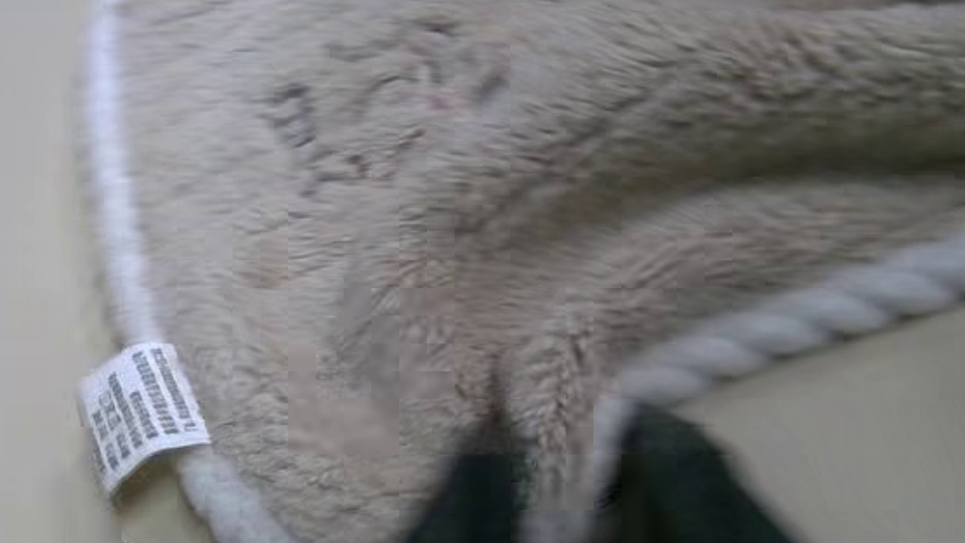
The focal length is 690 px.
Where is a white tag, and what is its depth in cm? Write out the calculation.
Pixel: (144, 413)
Opposite edges: (92, 433), (191, 391)
Apparent span = sqrt((191 - 92)^2 + (433 - 391)^2) = 108 px
True span ≈ 1.6 cm
Distance = focal length * true span / apparent span = 690 * 1.6 / 108 = 10.2 cm
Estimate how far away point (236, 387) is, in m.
0.104
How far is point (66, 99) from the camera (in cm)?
14.8
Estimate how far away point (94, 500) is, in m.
0.104
